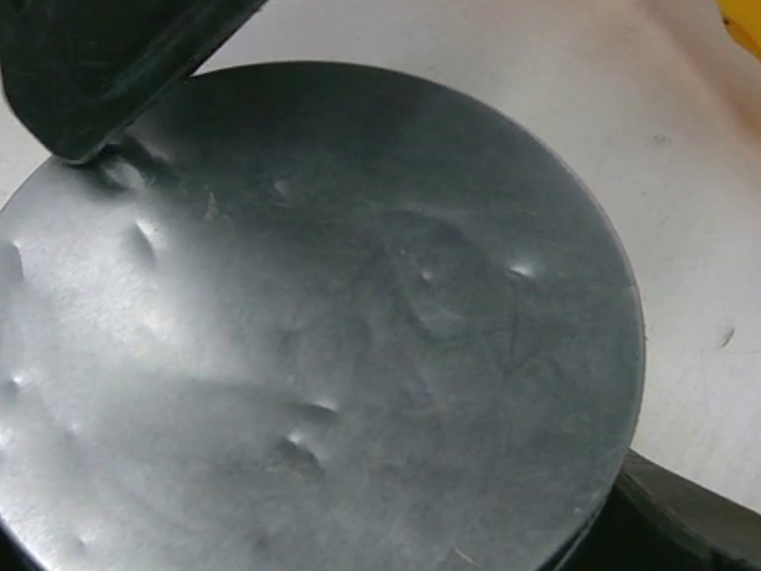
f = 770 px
The lid at pixel 301,340: nearer than 4.8 centimeters to the end effector's fingertips? Answer yes or no. -> No.
